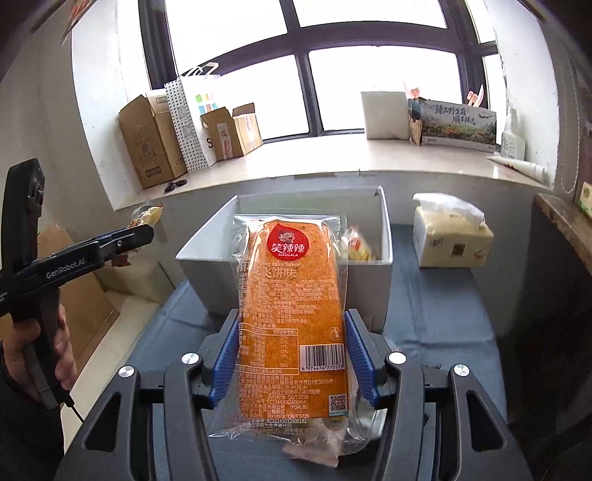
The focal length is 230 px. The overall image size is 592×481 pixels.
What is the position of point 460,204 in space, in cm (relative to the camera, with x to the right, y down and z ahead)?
(27.2, -8.3, 28.6)

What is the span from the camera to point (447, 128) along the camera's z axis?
0.517 meters

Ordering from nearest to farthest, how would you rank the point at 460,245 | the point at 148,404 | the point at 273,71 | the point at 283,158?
the point at 148,404
the point at 460,245
the point at 283,158
the point at 273,71

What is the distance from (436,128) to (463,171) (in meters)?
0.291

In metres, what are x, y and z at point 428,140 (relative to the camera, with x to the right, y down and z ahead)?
(0.440, -0.372, 0.565)

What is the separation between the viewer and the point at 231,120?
2.329ft

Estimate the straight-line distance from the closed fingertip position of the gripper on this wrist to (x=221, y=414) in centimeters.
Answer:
20.2

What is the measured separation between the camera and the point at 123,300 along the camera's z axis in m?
0.847

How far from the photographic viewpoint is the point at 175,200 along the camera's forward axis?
599 mm

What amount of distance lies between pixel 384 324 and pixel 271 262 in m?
0.230

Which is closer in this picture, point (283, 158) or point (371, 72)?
point (283, 158)

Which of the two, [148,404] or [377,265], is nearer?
[148,404]

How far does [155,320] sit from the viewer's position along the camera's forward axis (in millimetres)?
372

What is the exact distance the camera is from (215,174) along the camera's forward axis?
648mm

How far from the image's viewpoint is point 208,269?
290 mm

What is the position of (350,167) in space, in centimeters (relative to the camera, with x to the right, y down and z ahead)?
(12.6, -18.8, 44.7)

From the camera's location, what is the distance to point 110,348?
619 mm

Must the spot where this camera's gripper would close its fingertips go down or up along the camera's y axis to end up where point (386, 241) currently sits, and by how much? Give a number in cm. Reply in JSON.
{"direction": "up", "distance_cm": 5.5}

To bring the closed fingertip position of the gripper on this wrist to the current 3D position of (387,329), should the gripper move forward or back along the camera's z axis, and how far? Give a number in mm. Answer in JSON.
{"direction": "forward", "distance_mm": 152}

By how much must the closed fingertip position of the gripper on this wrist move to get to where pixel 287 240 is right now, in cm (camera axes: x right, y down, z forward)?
(-0.3, -4.6, 1.1)

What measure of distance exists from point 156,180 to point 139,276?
405 millimetres

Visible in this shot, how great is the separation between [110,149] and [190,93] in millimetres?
408

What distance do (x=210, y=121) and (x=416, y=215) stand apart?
30.59 inches

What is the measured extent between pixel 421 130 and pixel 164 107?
0.911 meters

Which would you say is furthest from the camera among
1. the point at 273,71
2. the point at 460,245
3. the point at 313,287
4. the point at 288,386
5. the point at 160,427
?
the point at 273,71

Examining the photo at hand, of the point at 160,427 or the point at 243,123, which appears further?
the point at 243,123

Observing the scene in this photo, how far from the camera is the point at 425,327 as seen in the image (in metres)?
0.265
